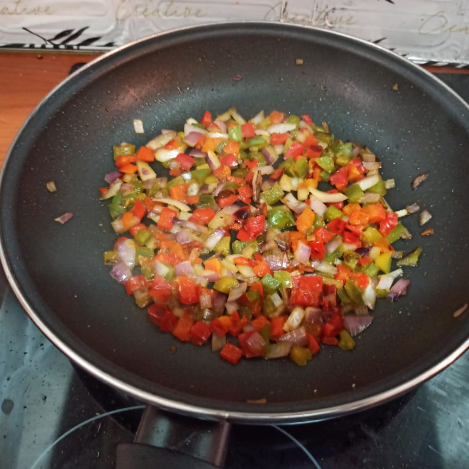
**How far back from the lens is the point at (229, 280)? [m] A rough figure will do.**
I'd estimate 0.32 m.

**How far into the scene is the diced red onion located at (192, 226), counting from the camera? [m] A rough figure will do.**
I'd say 0.34 m.

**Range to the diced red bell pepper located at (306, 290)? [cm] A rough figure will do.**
It's 32 cm away.

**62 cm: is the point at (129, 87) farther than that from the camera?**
no

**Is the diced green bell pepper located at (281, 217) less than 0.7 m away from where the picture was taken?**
yes

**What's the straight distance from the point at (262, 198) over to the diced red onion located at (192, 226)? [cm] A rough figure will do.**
It comes to 4 cm.

